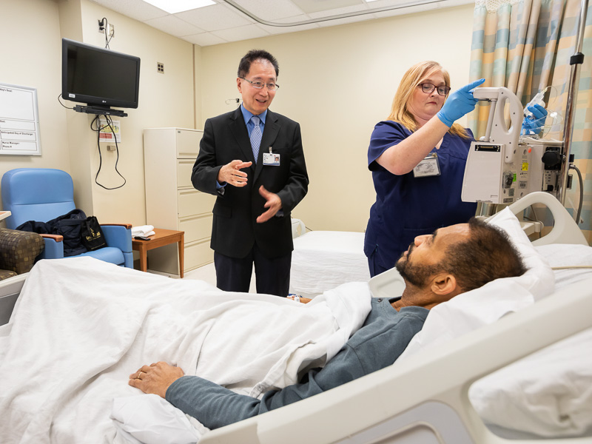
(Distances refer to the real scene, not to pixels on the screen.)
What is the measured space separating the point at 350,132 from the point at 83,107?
267 centimetres

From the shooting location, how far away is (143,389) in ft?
3.39

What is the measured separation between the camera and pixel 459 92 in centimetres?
133

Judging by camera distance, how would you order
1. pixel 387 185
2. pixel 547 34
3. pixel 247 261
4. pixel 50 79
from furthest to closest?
pixel 50 79 > pixel 547 34 > pixel 247 261 > pixel 387 185

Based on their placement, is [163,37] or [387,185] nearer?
[387,185]

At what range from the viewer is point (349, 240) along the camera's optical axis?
11.6 ft

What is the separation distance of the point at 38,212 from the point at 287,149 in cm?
250

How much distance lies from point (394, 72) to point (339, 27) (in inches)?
32.4

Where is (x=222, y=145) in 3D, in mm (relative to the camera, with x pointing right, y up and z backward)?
(-406, 422, -2082)

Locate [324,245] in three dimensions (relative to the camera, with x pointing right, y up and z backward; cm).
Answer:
(25, -21, -332)

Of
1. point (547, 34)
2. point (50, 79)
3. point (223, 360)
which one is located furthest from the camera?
point (50, 79)

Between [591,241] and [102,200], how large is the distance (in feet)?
13.6

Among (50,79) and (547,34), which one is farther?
(50,79)

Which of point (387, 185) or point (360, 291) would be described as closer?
point (360, 291)

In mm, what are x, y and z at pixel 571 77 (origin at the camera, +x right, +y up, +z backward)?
(1210, 635, -1659)

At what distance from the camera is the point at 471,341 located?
454 mm

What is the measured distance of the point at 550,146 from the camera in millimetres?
1655

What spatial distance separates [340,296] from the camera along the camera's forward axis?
3.93 feet

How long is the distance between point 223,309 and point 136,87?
3.23 m

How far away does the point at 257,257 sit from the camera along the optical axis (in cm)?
211

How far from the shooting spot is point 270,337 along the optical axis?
113 cm

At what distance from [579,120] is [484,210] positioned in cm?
88

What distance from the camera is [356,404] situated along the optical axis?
47 centimetres
